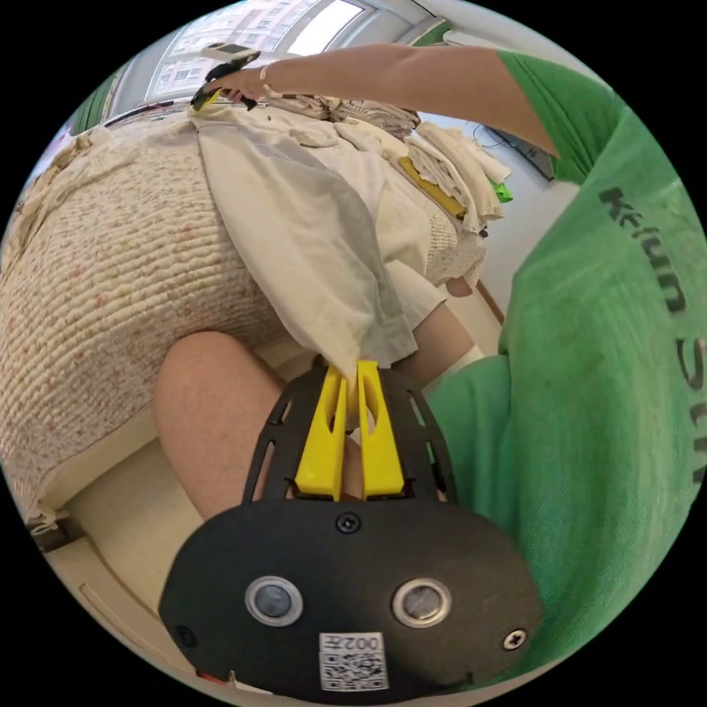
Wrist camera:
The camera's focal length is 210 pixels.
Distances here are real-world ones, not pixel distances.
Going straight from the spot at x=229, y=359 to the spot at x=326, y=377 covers 101 millimeters.
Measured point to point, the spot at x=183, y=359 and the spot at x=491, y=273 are 2409 millimeters apart.
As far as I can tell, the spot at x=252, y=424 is 126 millimeters from the camera.
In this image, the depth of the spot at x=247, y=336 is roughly 239 millimeters.
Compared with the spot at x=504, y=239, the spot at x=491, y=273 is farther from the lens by 257 millimeters.
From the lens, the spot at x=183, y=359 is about 136 millimeters away.
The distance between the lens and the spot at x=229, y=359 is 153 millimeters.
